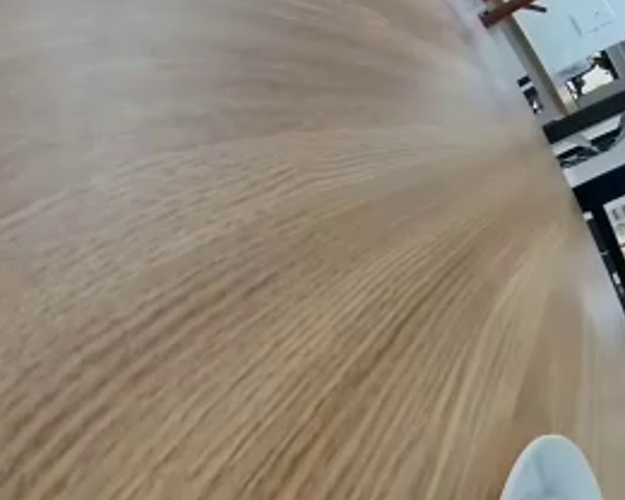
### The plate near column 554, row 496 is less than 40 millimeters from camera, true? Write 1 for yes and 0 for no.
0

### Point column 212, row 210 is less than 60 millimeters from camera, true? Write 1 for yes and 0 for no.
0

### Point column 236, row 436 is less than 40 millimeters from camera, true? Write 1 for yes and 0 for no.
0

### Point column 212, row 407 is less than 50 millimeters from camera, true? Write 1 for yes and 0 for no.
0

### Point column 246, row 118 is less than 300 millimeters from camera, true? Write 1 for yes and 0 for no.
1

### Point column 383, row 292 is less than 68 millimeters from camera, true? Write 1 for yes and 0 for no.
0

### How far away from the viewer does point column 323, row 222 sit?
117 millimeters.

